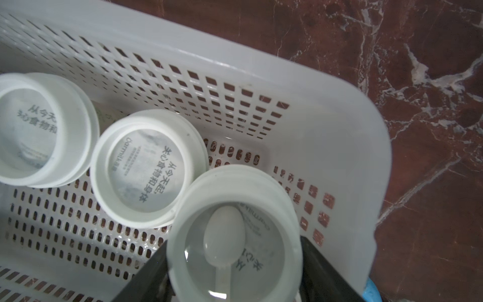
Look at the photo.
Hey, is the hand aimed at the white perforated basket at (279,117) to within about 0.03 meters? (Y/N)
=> N
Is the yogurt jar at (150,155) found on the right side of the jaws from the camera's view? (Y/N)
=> N
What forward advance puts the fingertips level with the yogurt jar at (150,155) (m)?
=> 0.032 meters
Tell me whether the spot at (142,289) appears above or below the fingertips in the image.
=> below
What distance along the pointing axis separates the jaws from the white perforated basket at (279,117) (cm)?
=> 4.4 centimeters
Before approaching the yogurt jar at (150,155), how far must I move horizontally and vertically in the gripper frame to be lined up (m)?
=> 0.057 meters left, then 0.036 meters up
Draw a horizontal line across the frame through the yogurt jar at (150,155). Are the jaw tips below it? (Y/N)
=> Y
